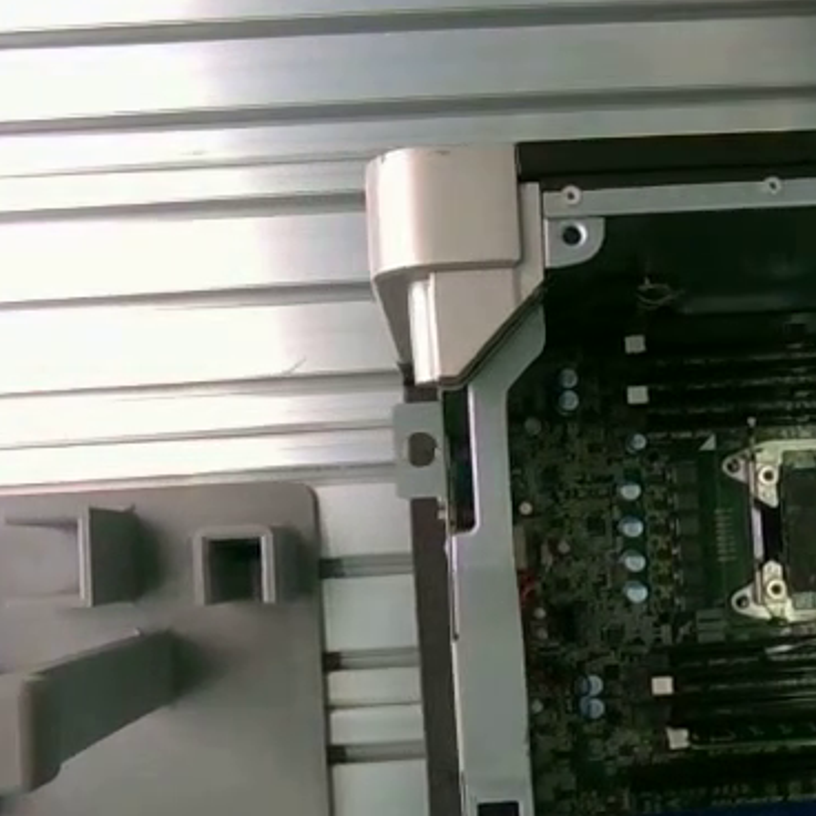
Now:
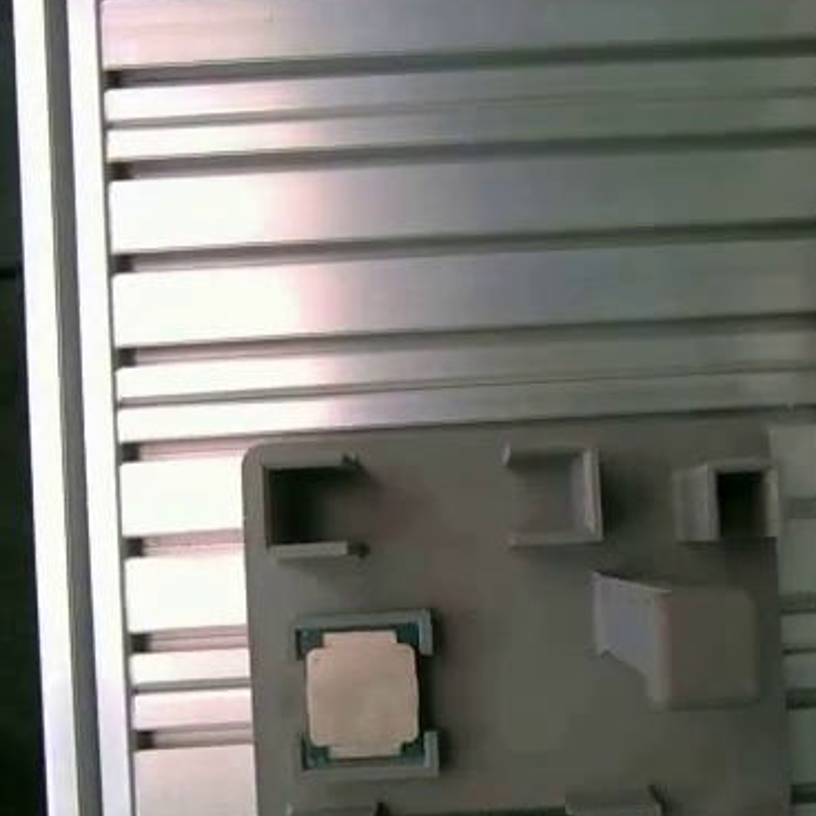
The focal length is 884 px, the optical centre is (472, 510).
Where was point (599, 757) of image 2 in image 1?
[139, 810]
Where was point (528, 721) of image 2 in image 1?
[70, 775]
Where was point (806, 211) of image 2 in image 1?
[360, 274]
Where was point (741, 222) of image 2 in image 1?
[296, 285]
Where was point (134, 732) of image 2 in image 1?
out of view
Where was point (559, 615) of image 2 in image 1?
hidden
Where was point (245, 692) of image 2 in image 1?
out of view
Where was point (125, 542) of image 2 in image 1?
out of view
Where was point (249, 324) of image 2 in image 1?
out of view
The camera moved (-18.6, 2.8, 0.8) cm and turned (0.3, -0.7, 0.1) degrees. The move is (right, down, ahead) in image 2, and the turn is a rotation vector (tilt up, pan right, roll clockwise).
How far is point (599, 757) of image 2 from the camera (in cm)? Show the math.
Match in image 1: (139, 810)
Lens distortion: small
Corrected for the turn = (139, 810) rotated by (-0.3, 0.7, -0.1) degrees = (151, 814)
Shift in x = 151 − 599 = -448 px
Pixels from centre = 151 − 472 = -321 px
Depth = (focal length × move right − pixels from centre × move ahead) / shift = (884 × (-18.6) − (-321) × 0.8) / (-448) = (-16442.4 − (-256.8)) / (-448) = -16185.6 / (-448) = 36.1 cm
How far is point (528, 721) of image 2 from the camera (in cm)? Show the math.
Match in image 1: (70, 775)
Lens distortion: small
Corrected for the turn = (70, 775) rotated by (-0.3, 0.7, -0.1) degrees = (83, 779)
Shift in x = 83 − 528 = -445 px
Pixels from centre = 83 − 472 = -389 px
Depth = (focal length × move right − pixels from centre × move ahead) / shift = (884 × (-18.6) − (-389) × 0.8) / (-445) = (-16442.4 − (-311.2)) / (-445) = -16131.2 / (-445) = 36.2 cm
